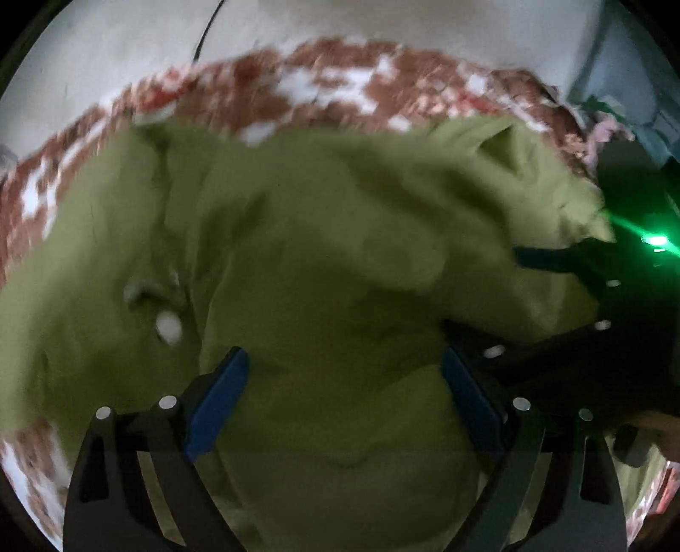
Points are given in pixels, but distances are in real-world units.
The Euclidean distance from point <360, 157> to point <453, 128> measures 14.3 centimetres.
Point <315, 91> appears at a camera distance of 37.6 centimetres.
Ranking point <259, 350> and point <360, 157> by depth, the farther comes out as point <360, 157>.
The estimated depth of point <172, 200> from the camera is 19.7 centimetres.
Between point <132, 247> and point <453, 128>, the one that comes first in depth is point <132, 247>.
